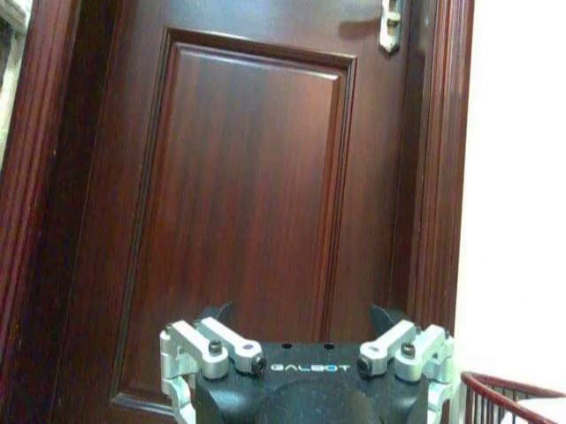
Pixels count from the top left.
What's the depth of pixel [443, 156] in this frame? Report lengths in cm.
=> Maybe 50.3 cm.
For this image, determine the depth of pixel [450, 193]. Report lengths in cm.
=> Close to 49.5 cm.
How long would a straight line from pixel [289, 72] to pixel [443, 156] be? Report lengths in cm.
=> About 34.4 cm apart.
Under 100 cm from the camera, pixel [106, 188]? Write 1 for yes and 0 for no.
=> 1
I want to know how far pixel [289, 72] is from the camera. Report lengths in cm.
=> Looks like 64.2 cm.
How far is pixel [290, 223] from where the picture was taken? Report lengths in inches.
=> I'd say 24.1 in.
